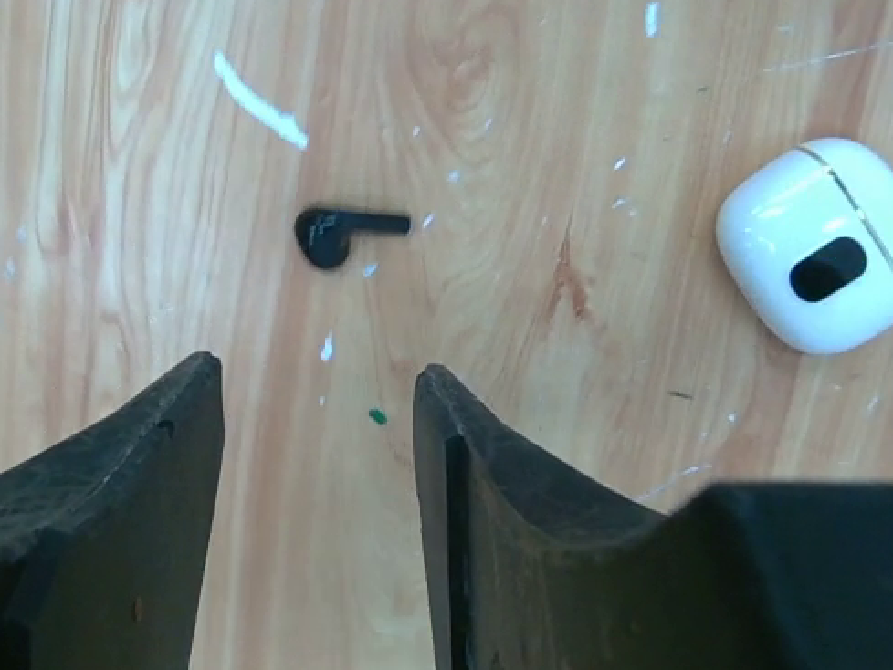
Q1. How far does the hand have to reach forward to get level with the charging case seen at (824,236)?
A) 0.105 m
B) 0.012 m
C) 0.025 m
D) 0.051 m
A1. D)

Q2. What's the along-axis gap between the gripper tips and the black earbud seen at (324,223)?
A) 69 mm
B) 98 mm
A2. A)

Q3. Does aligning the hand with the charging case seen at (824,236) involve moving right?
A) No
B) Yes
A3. B)

